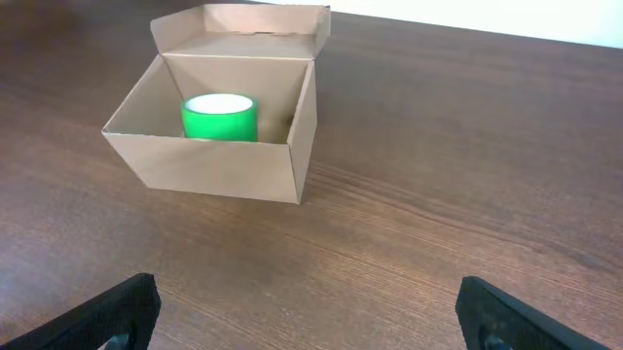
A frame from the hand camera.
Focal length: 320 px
Q: What is the direct line distance between the spot at pixel (543, 84) and the spot at pixel (221, 33)? Use cm.
A: 48.4 cm.
Q: What is the direct line distance between the spot at pixel (166, 278) and the spot at pixel (536, 233)? Use cm.
A: 38.1 cm.
Q: What is the direct line distance between the spot at pixel (594, 103) and the spot at pixel (293, 254)? Use cm.
A: 46.0 cm.
Q: Let me know the depth of the spot at pixel (594, 103). Use cm.
A: 43.1 cm.
Q: Determine whether the spot at pixel (536, 233) is located at a distance greater than 15 cm from the camera. Return a boolean.
A: True
Q: So which is further, the spot at pixel (543, 84) or the spot at pixel (293, 254)?
A: The spot at pixel (543, 84).
Q: Say which is nearer to the lens: the spot at pixel (221, 33) or the spot at pixel (96, 205).
A: The spot at pixel (96, 205).
Q: Could you estimate how far the spot at pixel (166, 278) is from the camera? Use cm.
A: 31.7 cm.
